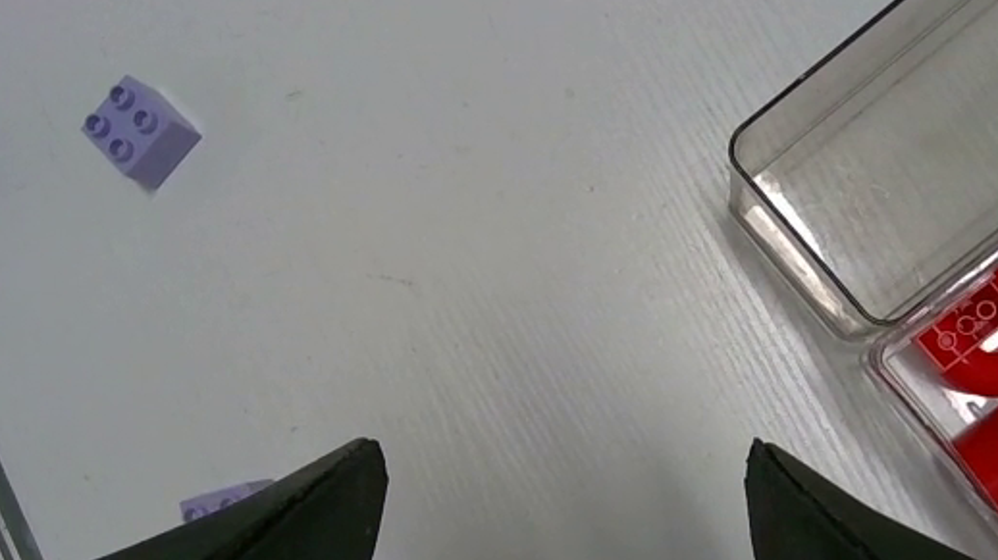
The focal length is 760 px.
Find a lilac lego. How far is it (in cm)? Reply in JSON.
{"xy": [135, 127], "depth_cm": 31.2}
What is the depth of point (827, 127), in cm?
28.6
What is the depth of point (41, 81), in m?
0.346
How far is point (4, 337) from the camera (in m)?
0.343
